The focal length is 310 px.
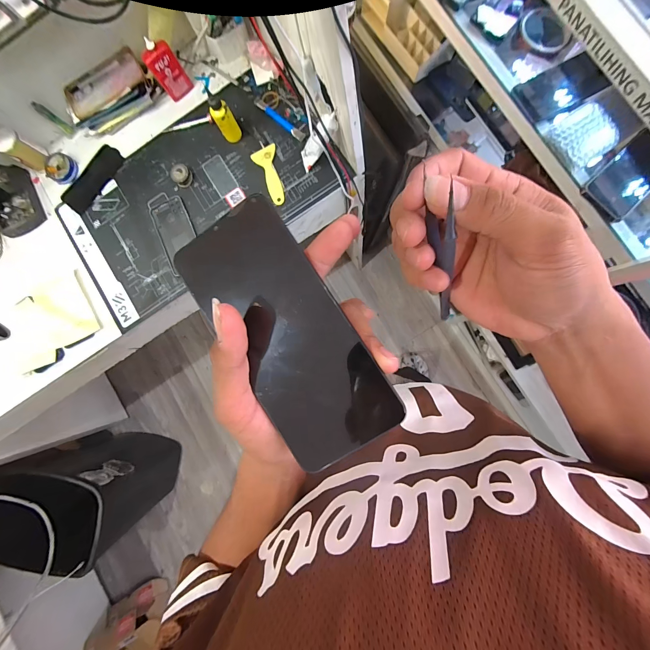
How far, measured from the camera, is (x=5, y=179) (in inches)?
24.89

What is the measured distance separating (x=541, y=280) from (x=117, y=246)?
77.6cm

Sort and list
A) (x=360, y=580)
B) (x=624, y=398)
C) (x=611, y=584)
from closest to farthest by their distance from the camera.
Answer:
(x=611, y=584), (x=360, y=580), (x=624, y=398)

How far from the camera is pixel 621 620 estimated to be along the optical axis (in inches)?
4.89

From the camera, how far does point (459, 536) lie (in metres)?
0.173

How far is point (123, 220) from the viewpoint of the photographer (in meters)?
0.664

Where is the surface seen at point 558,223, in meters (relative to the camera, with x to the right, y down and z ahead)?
(0.112, -0.049, 0.146)

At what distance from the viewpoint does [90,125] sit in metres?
0.637

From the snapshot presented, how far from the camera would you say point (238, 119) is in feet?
2.087

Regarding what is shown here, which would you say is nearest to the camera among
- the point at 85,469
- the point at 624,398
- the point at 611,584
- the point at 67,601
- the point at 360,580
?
the point at 611,584

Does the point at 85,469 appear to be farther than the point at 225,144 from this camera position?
Yes

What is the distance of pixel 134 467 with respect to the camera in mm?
1119

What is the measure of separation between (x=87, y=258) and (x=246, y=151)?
0.421m

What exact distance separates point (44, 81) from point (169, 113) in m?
0.217

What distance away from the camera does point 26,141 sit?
0.641 metres

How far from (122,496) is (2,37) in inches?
46.20

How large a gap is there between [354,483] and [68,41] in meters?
0.872

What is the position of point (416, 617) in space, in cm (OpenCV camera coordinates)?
(4.3, 13.8, 14.4)

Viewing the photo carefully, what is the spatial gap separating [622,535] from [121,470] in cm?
133.3

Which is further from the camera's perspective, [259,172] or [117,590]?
[117,590]

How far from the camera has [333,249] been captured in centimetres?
17.7

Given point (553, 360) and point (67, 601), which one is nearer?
point (553, 360)

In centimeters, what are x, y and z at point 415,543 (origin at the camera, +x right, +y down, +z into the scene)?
(5.2, 12.6, 17.6)
